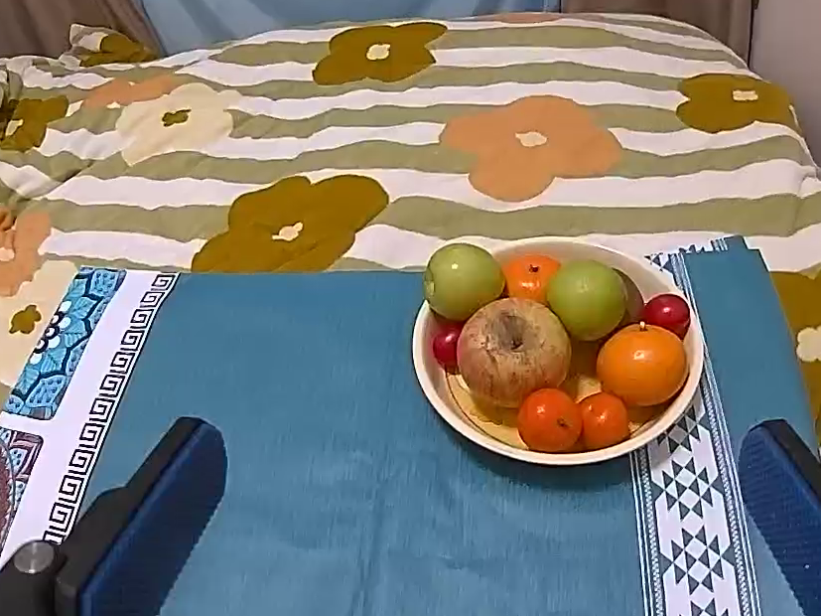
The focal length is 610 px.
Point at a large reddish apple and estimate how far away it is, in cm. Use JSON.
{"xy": [513, 352], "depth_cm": 36.9}
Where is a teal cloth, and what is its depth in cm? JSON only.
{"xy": [379, 568], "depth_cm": 33.0}
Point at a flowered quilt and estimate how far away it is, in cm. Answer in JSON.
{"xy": [379, 131], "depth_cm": 102.7}
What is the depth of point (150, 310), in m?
0.497
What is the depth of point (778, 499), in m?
0.095
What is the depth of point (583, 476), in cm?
37.0
